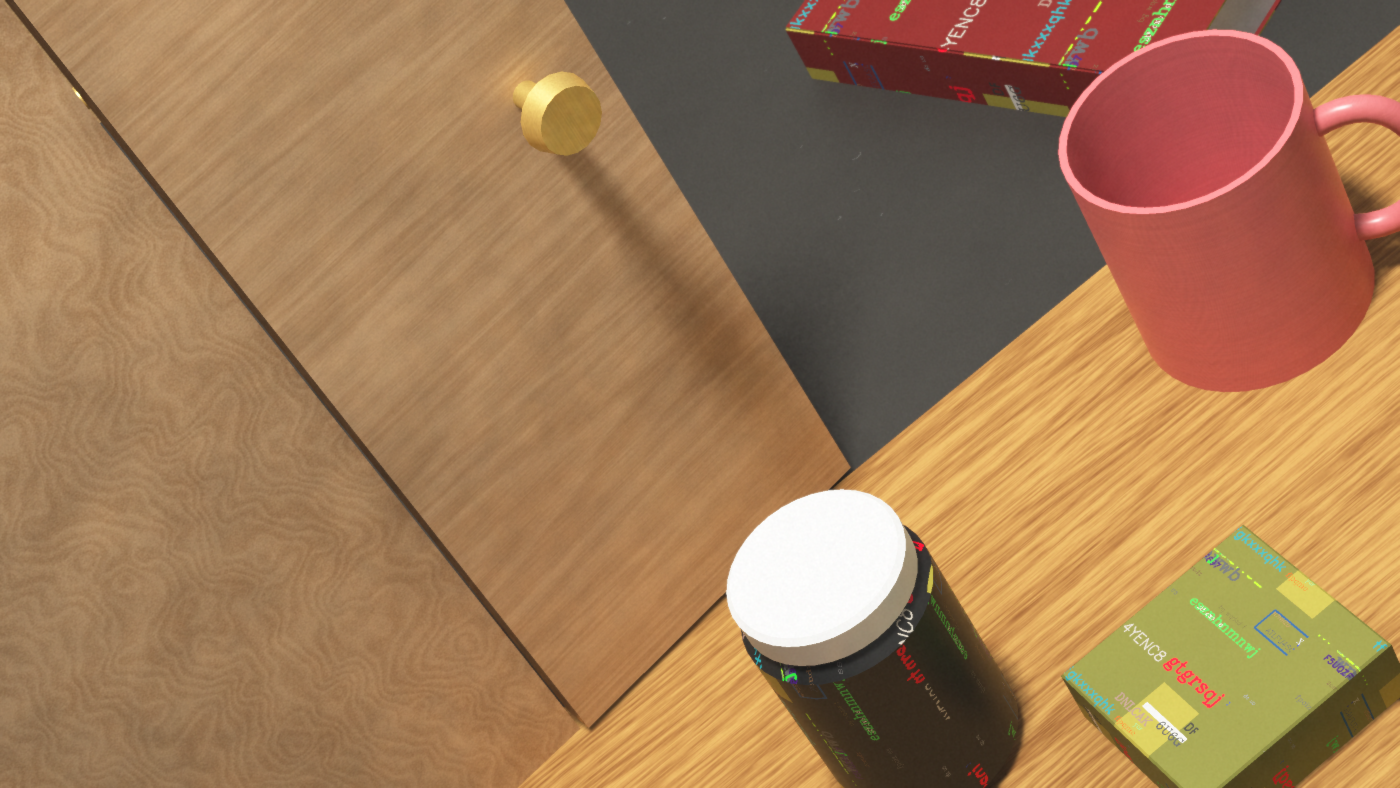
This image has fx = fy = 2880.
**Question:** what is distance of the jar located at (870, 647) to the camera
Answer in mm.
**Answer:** Approximately 940 mm

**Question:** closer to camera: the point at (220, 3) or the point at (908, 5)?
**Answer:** The point at (220, 3)

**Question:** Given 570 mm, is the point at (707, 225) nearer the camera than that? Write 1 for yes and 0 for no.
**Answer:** 0

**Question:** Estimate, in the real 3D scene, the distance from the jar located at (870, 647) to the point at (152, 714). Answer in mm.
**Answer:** Approximately 247 mm

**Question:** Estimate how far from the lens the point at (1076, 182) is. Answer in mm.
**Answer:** Approximately 1032 mm

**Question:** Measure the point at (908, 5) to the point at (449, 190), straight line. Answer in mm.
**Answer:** Approximately 354 mm

